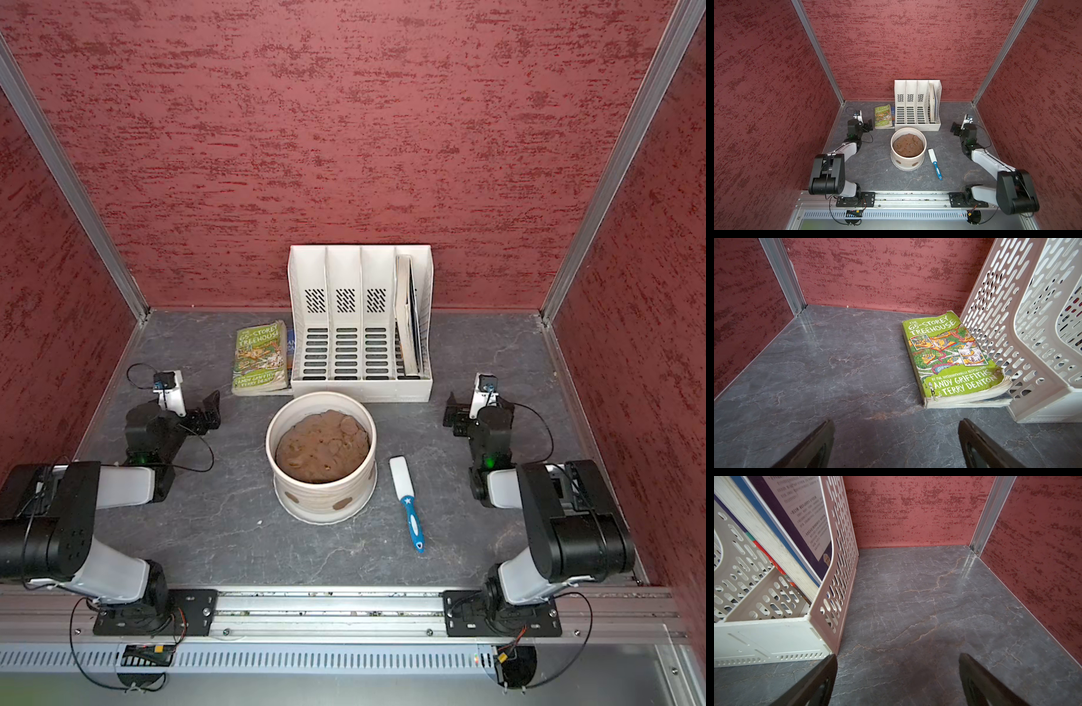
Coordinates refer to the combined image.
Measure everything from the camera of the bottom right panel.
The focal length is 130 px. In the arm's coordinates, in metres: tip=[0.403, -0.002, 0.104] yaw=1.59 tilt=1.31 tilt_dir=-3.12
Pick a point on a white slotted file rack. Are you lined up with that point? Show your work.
White slotted file rack: at (773, 595)
Going straight down, the gripper lands at: (898, 695)
Offset right in the picture ~ -0.187 m
Offset up in the picture ~ 0.102 m
Picture right, in the arm's axes = (cos(yaw), sin(yaw)) = (cos(1.59), sin(1.59)) = (-0.019, 1.000)
Picture up, in the arm's axes = (-sin(yaw), cos(yaw)) = (-1.000, -0.019)
Move = offset right * picture right + offset up * picture up = -0.187 * (-0.019, 1.000) + 0.102 * (-1.000, -0.019) = (-0.098, -0.189) m
New position = tip + move = (0.403, -0.002) + (-0.098, -0.189) = (0.305, -0.191) m
Length of the move = sqrt((-0.098)**2 + (-0.189)**2) = 0.213 m
Lined up (within 0.02 m)? 0.213 >= 0.02, so no
